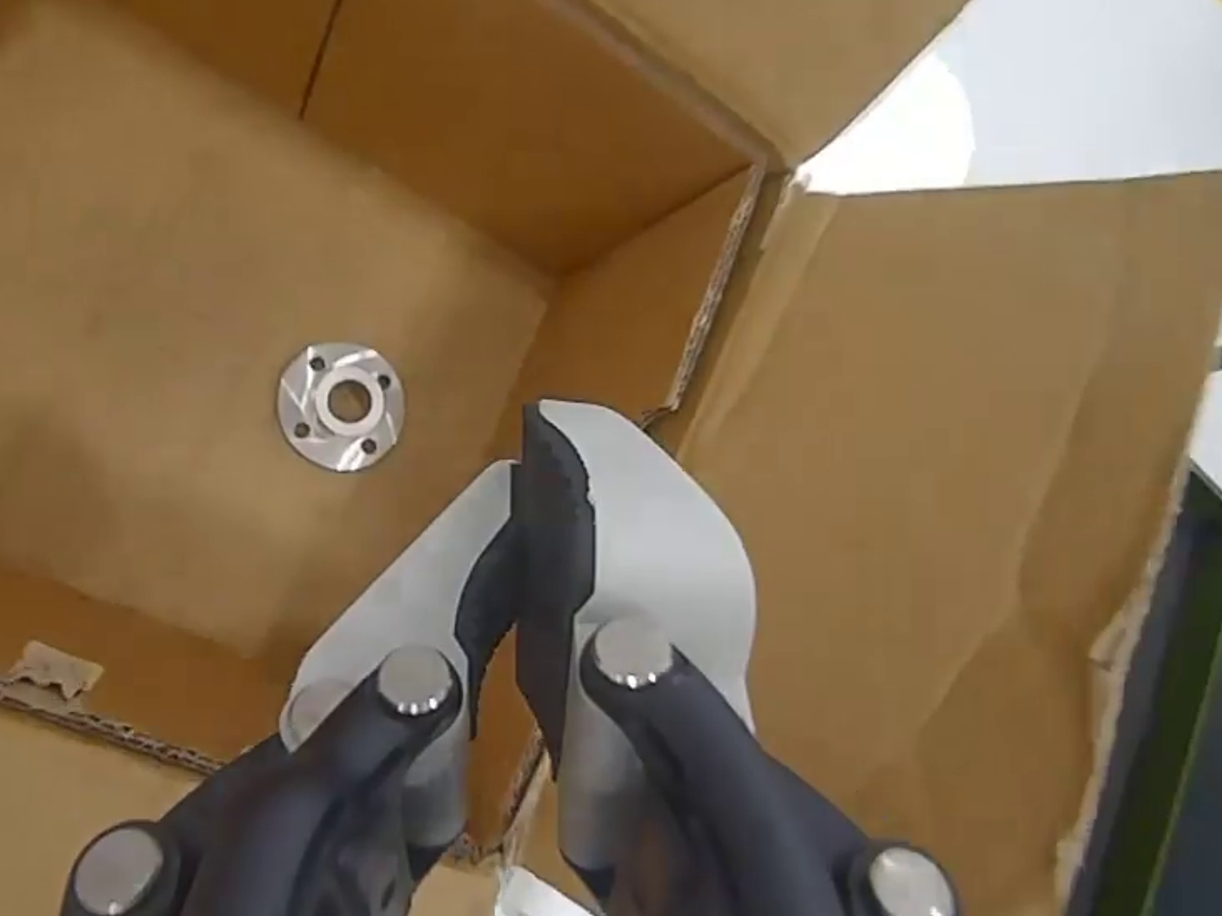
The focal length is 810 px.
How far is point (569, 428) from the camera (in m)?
0.118
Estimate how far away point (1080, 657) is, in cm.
14.9
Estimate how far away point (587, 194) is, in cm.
31.9
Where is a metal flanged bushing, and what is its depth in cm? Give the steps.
Pixel: (341, 396)
Endpoints: (341, 343), (341, 472)
Span in pixels = 472 - 343 = 129 px
Physical span ≈ 5.6 cm
Distance = focal length × physical span / span in pixels = 810 × 5.6 / 129 = 35.2 cm
